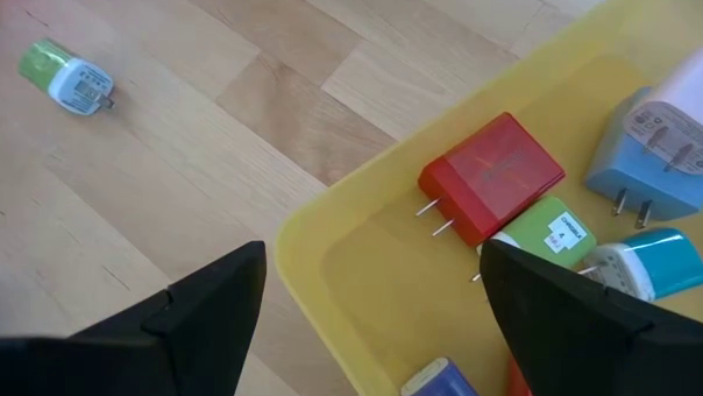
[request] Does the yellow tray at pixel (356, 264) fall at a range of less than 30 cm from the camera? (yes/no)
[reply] yes
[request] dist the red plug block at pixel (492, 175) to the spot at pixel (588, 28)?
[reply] 14.2 cm
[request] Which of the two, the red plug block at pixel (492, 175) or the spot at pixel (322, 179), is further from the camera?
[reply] the spot at pixel (322, 179)
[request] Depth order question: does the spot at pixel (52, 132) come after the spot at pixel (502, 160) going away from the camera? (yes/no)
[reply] yes
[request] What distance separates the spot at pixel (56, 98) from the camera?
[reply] 20.6 cm
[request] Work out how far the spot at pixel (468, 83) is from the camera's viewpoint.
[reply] 23.4 cm
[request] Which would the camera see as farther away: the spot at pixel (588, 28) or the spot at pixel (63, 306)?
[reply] the spot at pixel (588, 28)
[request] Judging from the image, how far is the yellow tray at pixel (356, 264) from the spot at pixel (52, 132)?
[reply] 20.4 cm
